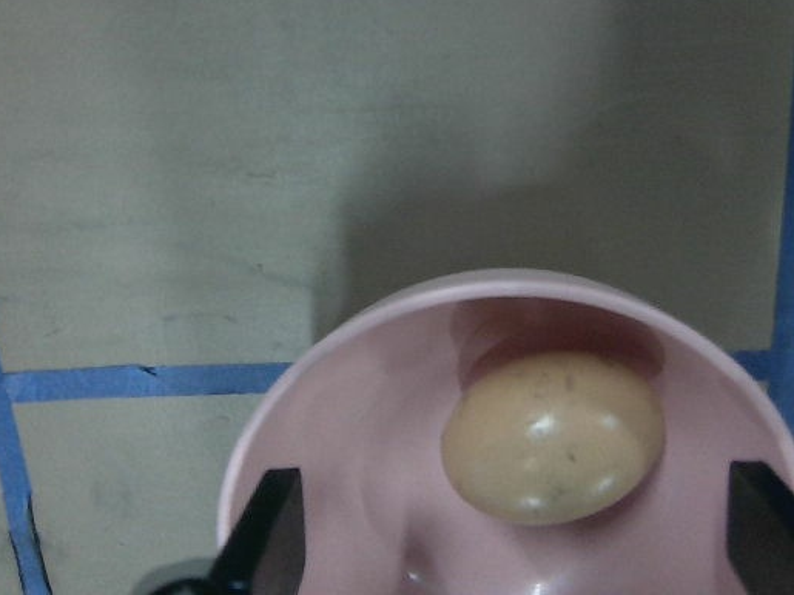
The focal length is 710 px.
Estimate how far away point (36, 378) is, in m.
0.217
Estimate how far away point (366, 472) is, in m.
0.211
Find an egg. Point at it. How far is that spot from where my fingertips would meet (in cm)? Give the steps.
Where the fingertips would meet: pixel (509, 483), depth ≈ 16.0 cm
Egg: pixel (551, 437), depth ≈ 18.2 cm
Forward = object depth − fingertip depth = 18.2 − 16.0 = 2.2 cm
Right of the fingertips ≈ 1.2 cm
Down from the fingertips ≈ -0.4 cm
Straight-line distance = √(forward² + right² + down²) = √(2.2² + 1.2² + (-0.4)²) = 2.5 cm
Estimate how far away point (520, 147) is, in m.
0.193
